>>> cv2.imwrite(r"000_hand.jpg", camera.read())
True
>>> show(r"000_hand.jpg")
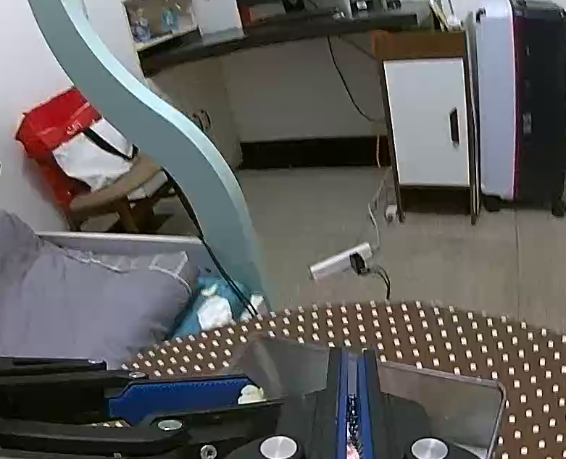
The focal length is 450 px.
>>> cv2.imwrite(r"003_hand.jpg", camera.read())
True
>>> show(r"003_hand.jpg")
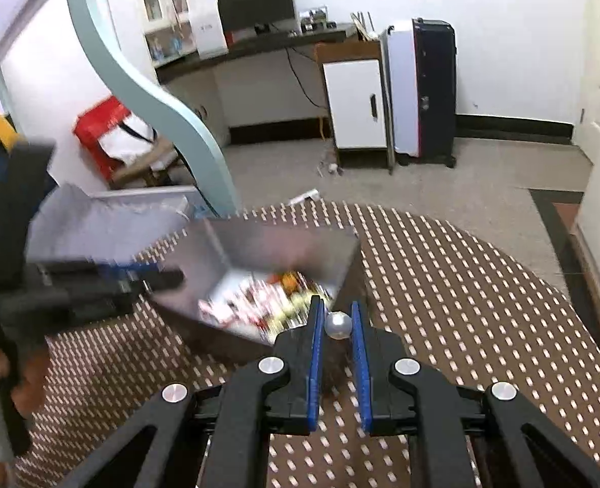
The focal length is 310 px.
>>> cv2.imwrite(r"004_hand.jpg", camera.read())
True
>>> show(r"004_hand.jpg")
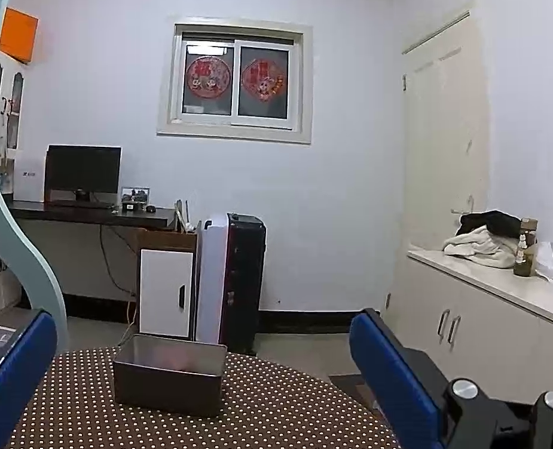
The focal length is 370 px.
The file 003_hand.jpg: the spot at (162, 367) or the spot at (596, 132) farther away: the spot at (596, 132)
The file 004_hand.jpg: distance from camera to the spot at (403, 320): 1.46 m
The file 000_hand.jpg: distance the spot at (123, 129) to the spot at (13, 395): 0.70 m
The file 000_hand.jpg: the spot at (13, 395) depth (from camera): 0.13 m
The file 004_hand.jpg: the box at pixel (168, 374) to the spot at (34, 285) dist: 0.67 m
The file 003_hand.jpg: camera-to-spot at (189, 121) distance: 0.68 m
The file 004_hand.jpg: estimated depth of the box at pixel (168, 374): 0.42 m
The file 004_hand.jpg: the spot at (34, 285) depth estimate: 0.84 m
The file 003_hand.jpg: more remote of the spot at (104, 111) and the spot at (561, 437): the spot at (104, 111)
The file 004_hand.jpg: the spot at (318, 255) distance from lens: 2.54 m
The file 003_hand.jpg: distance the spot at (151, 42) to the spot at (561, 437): 2.18 m
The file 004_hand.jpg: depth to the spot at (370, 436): 0.41 m
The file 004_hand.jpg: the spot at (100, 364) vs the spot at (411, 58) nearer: the spot at (100, 364)
